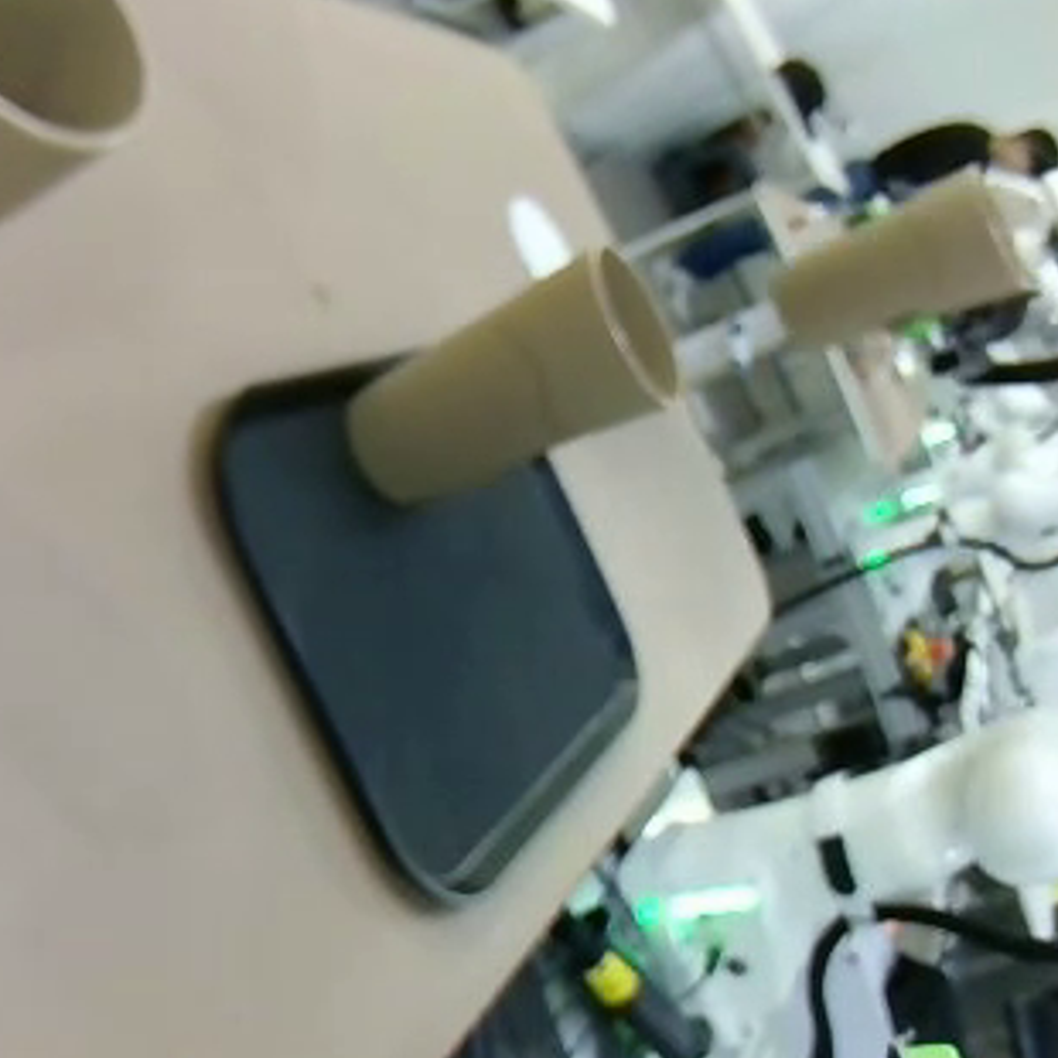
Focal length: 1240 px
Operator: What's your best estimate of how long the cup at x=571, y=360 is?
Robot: 17.2 centimetres
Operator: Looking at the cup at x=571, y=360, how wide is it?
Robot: 6.9 centimetres
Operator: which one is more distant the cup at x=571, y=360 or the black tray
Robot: the black tray
